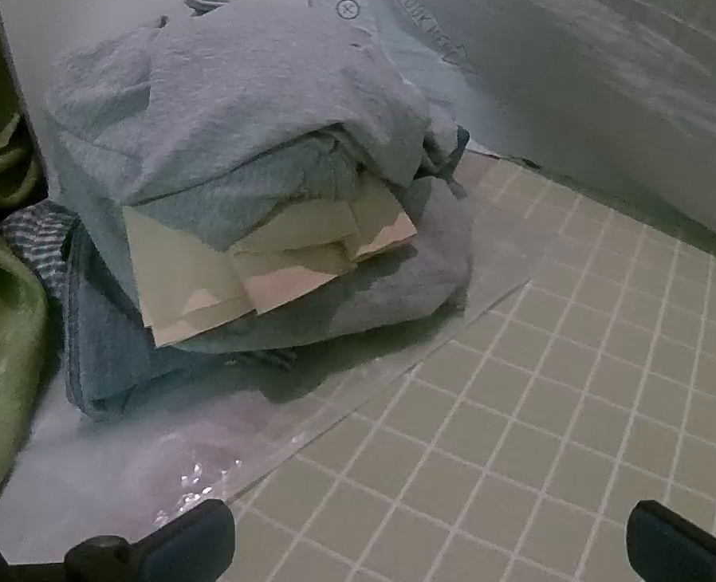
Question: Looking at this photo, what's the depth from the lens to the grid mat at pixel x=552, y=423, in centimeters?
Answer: 36.6cm

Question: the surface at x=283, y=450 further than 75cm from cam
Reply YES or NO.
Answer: NO

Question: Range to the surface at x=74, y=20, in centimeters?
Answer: 47.5cm

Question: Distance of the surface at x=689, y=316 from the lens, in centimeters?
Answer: 45.1cm

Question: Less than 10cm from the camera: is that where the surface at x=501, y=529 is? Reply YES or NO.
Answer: NO

